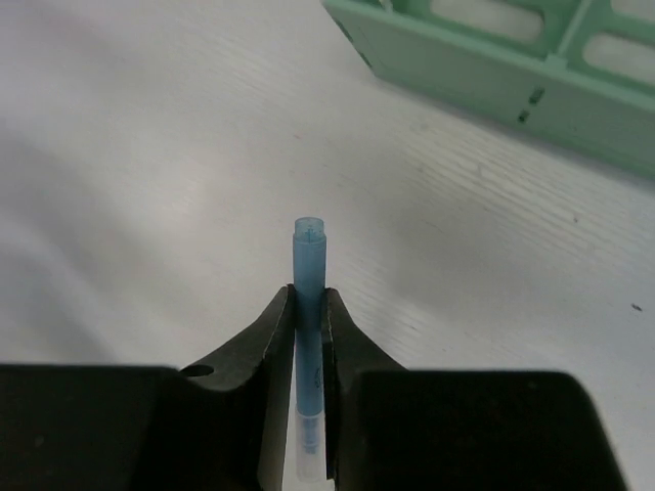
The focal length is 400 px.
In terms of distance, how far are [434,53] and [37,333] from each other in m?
0.37

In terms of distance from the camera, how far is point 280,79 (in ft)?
0.80

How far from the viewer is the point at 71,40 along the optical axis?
0.954 ft

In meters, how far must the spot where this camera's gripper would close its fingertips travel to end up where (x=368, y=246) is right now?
0.10

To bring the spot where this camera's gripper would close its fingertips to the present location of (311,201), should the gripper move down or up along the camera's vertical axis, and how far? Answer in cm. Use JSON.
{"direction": "up", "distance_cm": 4.7}

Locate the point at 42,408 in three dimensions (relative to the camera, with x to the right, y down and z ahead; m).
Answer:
(-0.022, 0.012, 0.031)

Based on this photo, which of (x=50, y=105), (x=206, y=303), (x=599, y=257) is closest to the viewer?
(x=599, y=257)

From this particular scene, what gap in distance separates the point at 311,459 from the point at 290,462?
117 millimetres

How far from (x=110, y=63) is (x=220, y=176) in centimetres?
12.1

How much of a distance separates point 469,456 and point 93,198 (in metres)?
0.34

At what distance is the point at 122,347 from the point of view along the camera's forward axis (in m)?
0.31

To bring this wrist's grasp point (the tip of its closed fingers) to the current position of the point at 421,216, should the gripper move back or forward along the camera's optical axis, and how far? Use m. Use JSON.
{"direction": "forward", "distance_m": 0.076}

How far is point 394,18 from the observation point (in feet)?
0.45

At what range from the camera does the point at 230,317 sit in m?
0.27

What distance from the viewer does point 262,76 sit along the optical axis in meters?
0.25

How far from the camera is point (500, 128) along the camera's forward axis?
0.679 ft

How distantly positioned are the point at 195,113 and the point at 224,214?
70 mm

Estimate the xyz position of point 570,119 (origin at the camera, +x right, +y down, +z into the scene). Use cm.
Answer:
(9.4, -5.1, 15.4)

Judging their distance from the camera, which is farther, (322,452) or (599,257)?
(599,257)

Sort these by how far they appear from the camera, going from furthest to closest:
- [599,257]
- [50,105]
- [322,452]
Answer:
[50,105], [599,257], [322,452]

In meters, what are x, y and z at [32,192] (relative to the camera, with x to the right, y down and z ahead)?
(-0.240, -0.048, 0.321)

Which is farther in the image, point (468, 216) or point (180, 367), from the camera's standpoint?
point (180, 367)

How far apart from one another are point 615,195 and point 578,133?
0.05 m

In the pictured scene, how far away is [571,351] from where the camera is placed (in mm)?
208

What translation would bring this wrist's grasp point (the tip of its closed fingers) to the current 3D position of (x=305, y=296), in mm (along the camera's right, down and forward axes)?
(-1, -1, -10)

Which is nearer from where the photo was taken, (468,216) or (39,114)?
(468,216)

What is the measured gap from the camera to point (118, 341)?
0.31 meters
